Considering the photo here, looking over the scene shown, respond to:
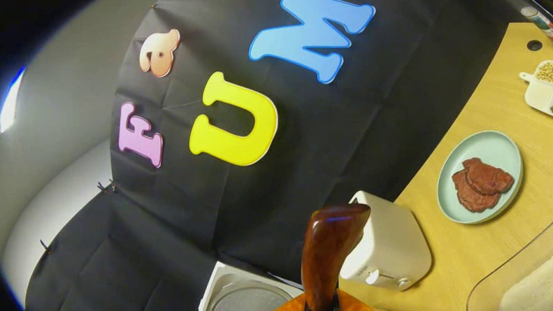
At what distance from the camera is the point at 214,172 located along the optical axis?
861mm

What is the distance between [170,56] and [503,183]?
1113 millimetres

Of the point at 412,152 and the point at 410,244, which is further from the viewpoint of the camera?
the point at 412,152

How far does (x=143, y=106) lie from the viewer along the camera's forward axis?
0.88 m

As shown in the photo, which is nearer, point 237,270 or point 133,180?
point 237,270

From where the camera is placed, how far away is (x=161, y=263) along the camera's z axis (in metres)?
0.97

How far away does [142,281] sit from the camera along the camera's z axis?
0.92 meters

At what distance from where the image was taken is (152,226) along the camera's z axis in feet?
3.36

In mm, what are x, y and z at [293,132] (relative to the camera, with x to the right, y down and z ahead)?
(52, -86, 727)

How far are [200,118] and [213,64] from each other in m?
0.23

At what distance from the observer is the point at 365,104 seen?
624 mm

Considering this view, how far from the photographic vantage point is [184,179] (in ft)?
3.01

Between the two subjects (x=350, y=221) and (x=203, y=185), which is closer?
(x=350, y=221)

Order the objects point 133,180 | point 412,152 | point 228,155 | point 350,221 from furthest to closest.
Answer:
point 133,180, point 228,155, point 412,152, point 350,221

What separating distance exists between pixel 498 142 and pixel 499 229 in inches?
7.68

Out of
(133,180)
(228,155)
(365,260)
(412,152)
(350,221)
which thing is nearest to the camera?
(350,221)

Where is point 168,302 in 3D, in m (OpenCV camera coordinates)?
(-0.677, 0.871, 0.901)

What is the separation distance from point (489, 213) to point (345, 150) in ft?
1.60

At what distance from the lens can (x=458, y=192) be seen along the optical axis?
0.34 metres

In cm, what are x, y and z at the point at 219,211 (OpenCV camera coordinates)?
(-25.1, 25.7, 90.8)

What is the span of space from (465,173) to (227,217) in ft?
2.83

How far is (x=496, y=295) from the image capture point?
136 mm

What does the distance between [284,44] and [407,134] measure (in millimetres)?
499
